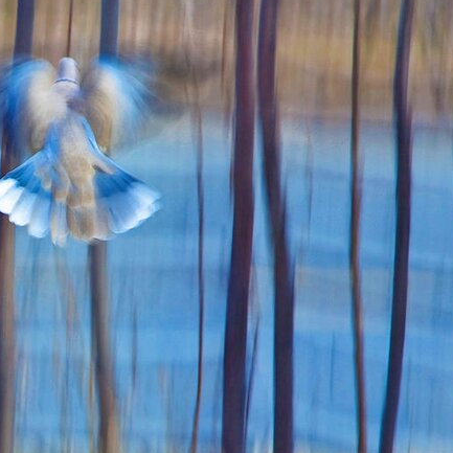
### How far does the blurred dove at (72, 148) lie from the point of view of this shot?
It's about 216 centimetres away.

